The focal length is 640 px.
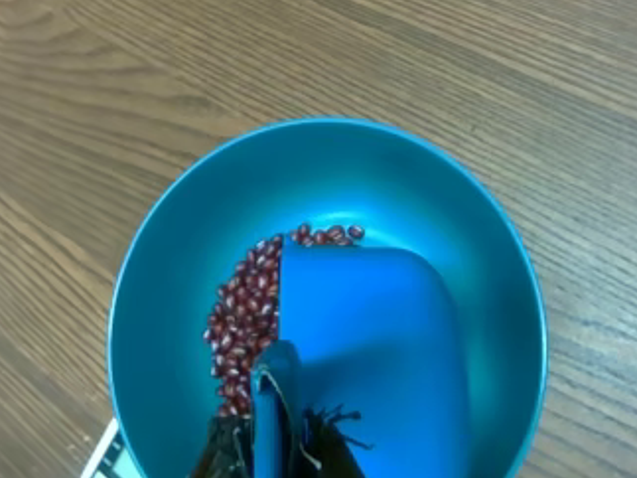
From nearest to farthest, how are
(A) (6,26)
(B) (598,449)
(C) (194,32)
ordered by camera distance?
(B) (598,449) → (C) (194,32) → (A) (6,26)

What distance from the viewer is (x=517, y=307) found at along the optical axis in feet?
0.761

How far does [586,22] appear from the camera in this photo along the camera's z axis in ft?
1.091

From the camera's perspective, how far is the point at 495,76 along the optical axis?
340 millimetres

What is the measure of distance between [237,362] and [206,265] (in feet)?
0.153

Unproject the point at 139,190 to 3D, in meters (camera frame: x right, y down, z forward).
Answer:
(-0.110, -0.030, 0.386)

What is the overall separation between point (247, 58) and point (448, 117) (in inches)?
5.01

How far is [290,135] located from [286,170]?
28mm

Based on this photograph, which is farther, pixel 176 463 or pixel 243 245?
pixel 243 245

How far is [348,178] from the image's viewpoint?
0.919 ft

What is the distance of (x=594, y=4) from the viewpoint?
1.092 ft

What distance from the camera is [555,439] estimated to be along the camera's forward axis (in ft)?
0.990

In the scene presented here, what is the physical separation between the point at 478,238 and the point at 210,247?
0.121 meters

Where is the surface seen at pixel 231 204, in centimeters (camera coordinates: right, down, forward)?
(-3.9, -1.6, 28.7)

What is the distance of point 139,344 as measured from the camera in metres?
0.269

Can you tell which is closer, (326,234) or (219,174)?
(219,174)

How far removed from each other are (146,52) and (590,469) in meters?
0.340

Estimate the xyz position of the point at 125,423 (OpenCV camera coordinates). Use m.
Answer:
(-0.076, 0.072, 0.249)

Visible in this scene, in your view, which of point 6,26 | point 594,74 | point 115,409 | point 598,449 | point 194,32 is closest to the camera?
point 115,409

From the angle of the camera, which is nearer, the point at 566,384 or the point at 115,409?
the point at 115,409

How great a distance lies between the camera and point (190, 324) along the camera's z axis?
29.7 centimetres

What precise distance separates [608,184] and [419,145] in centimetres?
13.2

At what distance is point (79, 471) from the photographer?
1.189 ft
